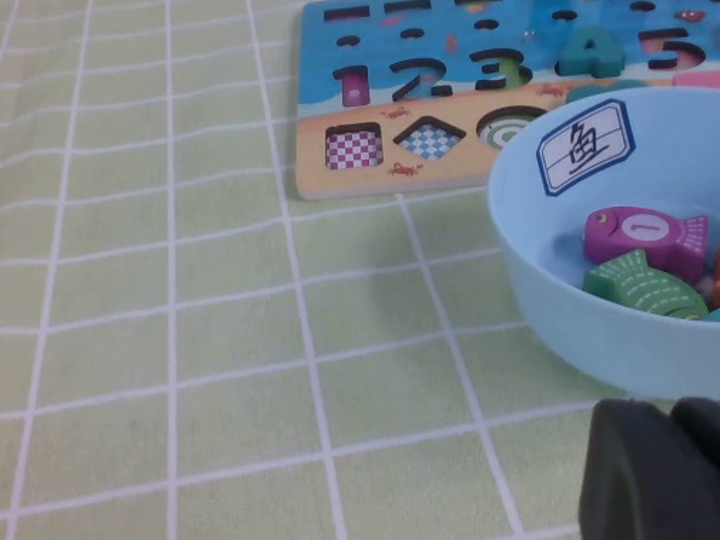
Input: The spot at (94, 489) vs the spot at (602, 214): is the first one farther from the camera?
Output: No.
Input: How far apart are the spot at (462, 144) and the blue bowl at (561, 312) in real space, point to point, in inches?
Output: 5.0
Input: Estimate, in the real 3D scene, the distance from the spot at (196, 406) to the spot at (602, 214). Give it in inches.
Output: 6.0
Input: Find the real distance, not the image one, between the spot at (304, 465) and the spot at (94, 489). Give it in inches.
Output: 2.5
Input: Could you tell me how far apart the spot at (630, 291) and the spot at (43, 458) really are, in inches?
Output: 7.4
